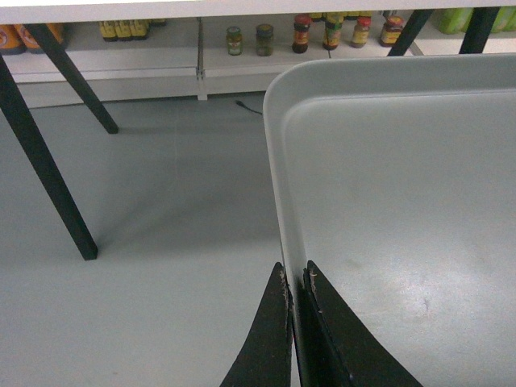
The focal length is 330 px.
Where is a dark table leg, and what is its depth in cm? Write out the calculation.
Location: (482, 18)
Endpoints: (468, 26), (488, 34)
Span in the image = √((488 − 468)² + (34 − 26)²) = 22 px
Actual span ≈ 4.9 cm
Depth = focal length × actual span / span in the image = 330 × 4.9 / 22 = 73.5 cm
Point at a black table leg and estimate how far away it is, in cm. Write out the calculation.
Location: (14, 109)
Endpoints: (32, 164), (51, 155)
Span in the image = √((51 − 32)² + (164 − 155)²) = 21 px
Actual span ≈ 4.6 cm
Depth = focal length × actual span / span in the image = 330 × 4.6 / 21 = 72.3 cm
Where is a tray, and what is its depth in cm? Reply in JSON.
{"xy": [393, 149], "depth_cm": 13.8}
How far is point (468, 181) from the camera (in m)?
0.128
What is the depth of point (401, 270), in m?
0.107
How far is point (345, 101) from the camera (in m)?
0.154
